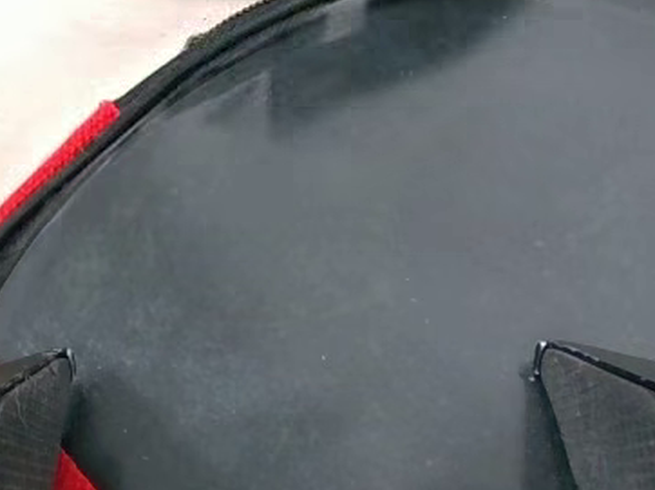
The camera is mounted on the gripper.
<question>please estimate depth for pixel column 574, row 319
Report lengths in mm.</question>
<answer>120</answer>
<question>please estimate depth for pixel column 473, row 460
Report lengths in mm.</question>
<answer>104</answer>
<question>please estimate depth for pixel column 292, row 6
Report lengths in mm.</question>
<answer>147</answer>
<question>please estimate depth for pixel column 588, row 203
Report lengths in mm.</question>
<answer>133</answer>
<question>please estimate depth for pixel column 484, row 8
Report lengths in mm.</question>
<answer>156</answer>
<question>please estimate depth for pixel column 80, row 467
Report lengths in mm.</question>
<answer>96</answer>
